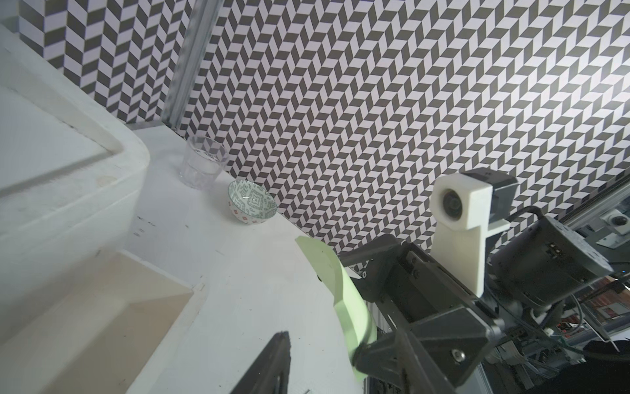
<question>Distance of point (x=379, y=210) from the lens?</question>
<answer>Approx. 68.8cm.</answer>
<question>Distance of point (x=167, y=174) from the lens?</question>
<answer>Approx. 49.0cm.</answer>
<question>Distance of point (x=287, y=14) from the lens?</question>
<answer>Approx. 50.0cm.</answer>
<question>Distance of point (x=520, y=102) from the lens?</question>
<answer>Approx. 51.5cm.</answer>
